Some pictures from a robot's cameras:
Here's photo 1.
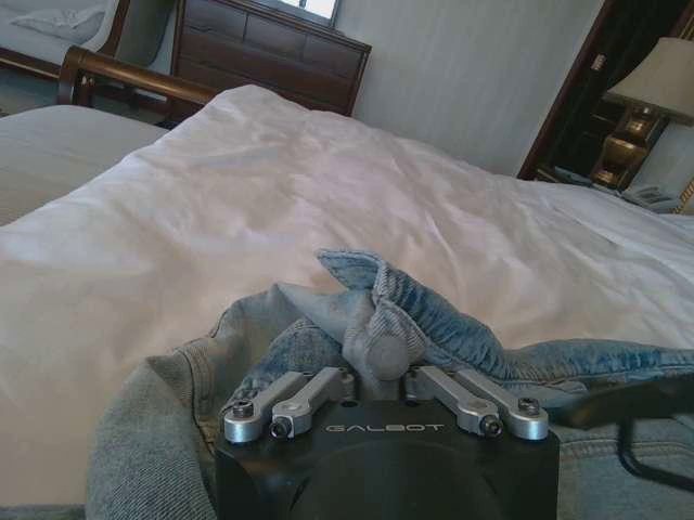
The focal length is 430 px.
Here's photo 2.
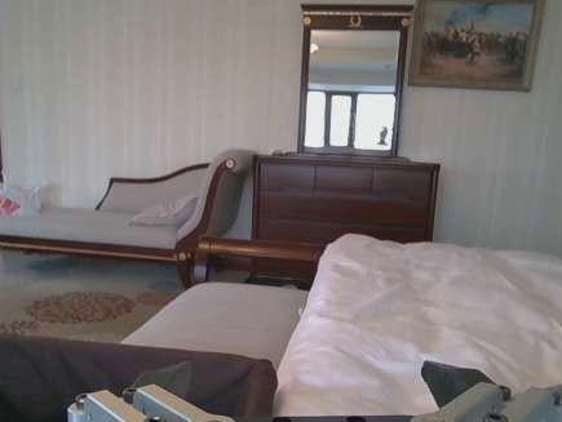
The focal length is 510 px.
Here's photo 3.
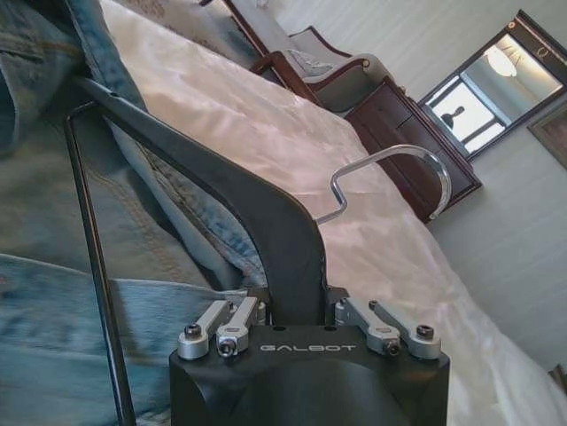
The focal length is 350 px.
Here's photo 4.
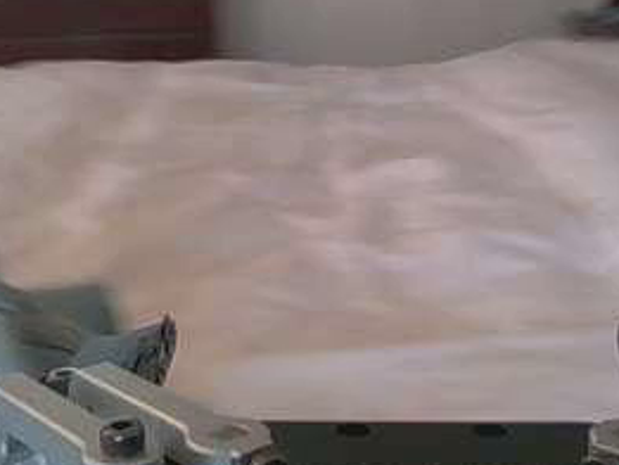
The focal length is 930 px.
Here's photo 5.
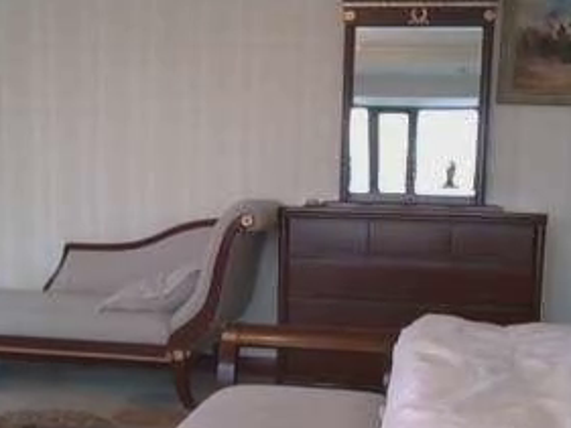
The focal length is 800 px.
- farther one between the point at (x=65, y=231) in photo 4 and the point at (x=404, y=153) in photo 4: point at (x=404, y=153) in photo 4
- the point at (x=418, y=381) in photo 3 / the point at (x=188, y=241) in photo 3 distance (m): 0.297
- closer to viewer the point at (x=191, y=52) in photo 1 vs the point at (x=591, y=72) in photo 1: point at (x=191, y=52) in photo 1
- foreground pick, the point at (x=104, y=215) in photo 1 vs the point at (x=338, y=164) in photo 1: point at (x=104, y=215) in photo 1
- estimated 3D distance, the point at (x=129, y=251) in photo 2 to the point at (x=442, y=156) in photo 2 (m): 2.198
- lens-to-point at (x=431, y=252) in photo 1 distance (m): 0.567
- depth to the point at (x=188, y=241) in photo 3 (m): 0.365
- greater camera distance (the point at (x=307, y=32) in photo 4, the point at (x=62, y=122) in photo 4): point at (x=307, y=32) in photo 4
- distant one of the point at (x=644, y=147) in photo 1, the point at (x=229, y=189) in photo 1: point at (x=644, y=147) in photo 1
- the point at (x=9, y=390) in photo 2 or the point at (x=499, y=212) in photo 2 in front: point at (x=9, y=390) in photo 2
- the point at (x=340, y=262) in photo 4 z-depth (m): 0.825
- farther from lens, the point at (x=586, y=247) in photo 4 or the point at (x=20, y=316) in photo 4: point at (x=586, y=247) in photo 4
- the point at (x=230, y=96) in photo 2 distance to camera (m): 3.731
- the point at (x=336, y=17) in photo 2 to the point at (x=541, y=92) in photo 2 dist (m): 1.456
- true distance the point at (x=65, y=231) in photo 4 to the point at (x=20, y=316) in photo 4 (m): 0.528
